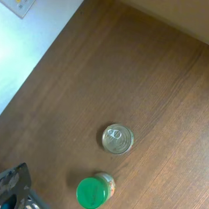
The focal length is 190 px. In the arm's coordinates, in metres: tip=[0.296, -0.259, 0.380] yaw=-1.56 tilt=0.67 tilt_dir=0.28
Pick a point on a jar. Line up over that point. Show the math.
Jar: at (94, 190)
Spot straight below the gripper: (161, 151)
Gap right in the image: about -0.142 m
Gap up in the image: about -0.081 m
Image right, in the arm's axes = (cos(yaw), sin(yaw)) = (cos(-1.56), sin(-1.56)) = (0.011, -1.000)
Image up, in the arm's axes = (-sin(yaw), cos(yaw)) = (1.000, 0.011)
Move = gap right * image right + gap up * image up = -0.142 * (0.011, -1.000) + (-0.081) * (1.000, 0.011) = (-0.083, 0.141) m
New position = tip + move = (0.296, -0.259) + (-0.083, 0.141) = (0.213, -0.118) m
Length of the move = sqrt((-0.083)^2 + 0.141^2) = 0.164 m
Lined up before moving (within 0.02 m)? 0.164 >= 0.02, so no
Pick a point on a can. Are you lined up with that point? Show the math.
Can: at (118, 139)
Spot straight below the gripper: (161, 151)
Gap right in the image: about -0.105 m
Gap up in the image: about 0.028 m
Image right, in the arm's axes = (cos(yaw), sin(yaw)) = (cos(-1.56), sin(-1.56)) = (0.011, -1.000)
Image up, in the arm's axes = (-sin(yaw), cos(yaw)) = (1.000, 0.011)
Move = gap right * image right + gap up * image up = -0.105 * (0.011, -1.000) + 0.028 * (1.000, 0.011) = (0.027, 0.105) m
New position = tip + move = (0.296, -0.259) + (0.027, 0.105) = (0.323, -0.154) m
Length of the move = sqrt(0.027^2 + 0.105^2) = 0.108 m
Lined up (within 0.02 m)? 0.108 >= 0.02, so no
